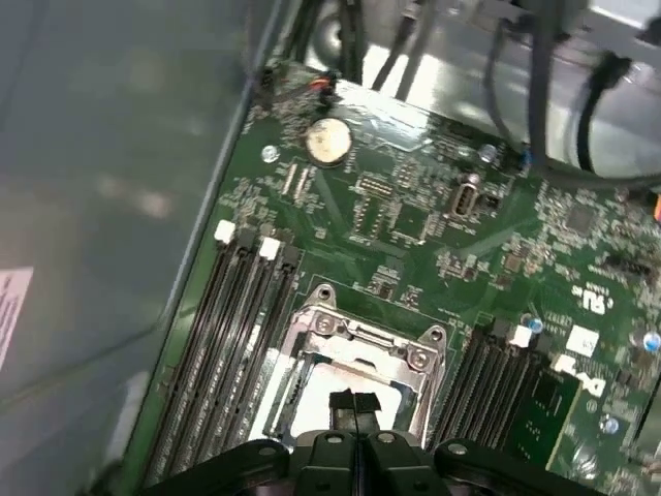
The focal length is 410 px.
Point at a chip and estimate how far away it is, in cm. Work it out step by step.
Position in the image: (581, 216)
Edges: (575, 230), (586, 207)
Size in the image = sqrt((586 - 575)**2 + (230 - 207)**2) = 25 px
Real size ~ 1.2 cm
Depth = focal length * real size / size in the image = 410 * 1.2 / 25 = 19.7 cm
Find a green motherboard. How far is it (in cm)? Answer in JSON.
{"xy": [430, 227], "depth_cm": 19.2}
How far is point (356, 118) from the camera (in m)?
0.190
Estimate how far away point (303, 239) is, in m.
0.193
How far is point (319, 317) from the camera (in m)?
0.188
